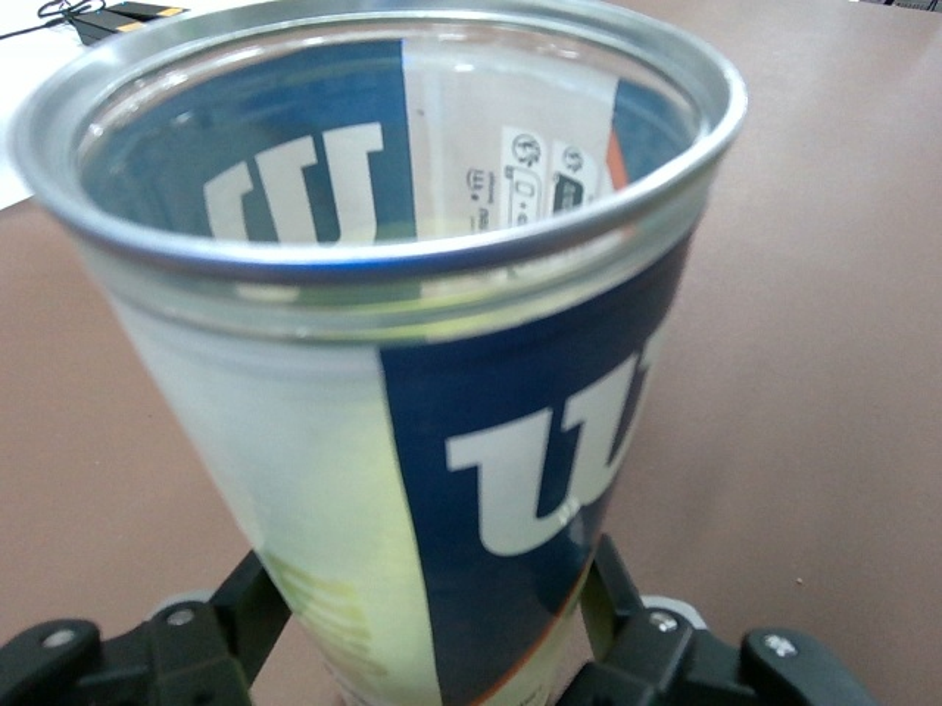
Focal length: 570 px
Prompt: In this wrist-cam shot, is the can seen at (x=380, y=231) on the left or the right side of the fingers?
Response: left

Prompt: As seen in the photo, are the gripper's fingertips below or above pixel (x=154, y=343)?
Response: below

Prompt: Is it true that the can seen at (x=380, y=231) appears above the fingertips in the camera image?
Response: yes

